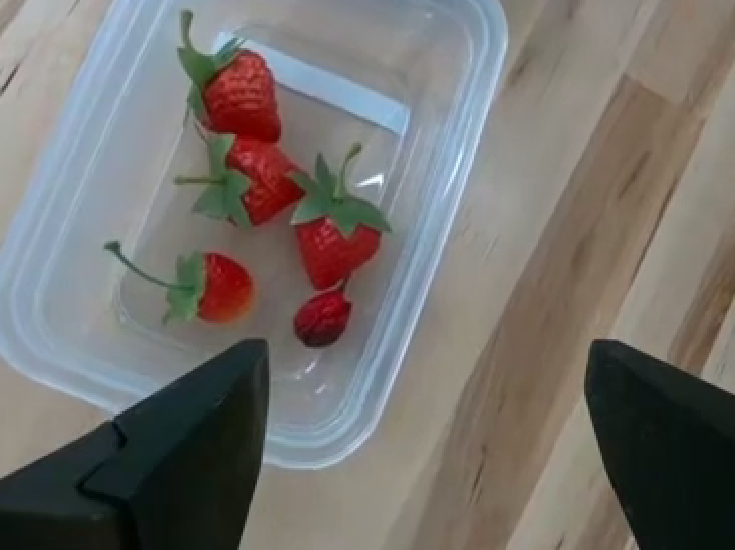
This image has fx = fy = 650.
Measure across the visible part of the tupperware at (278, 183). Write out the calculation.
Physical size ≈ 12.5 cm
Endpoints: (69, 100), (440, 248)
Size in the image = √((440 − 69)² + (248 − 100)²) = 399 px
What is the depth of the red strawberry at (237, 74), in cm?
23.1
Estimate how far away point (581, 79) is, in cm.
28.2
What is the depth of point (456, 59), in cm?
27.4
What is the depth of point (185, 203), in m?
0.250
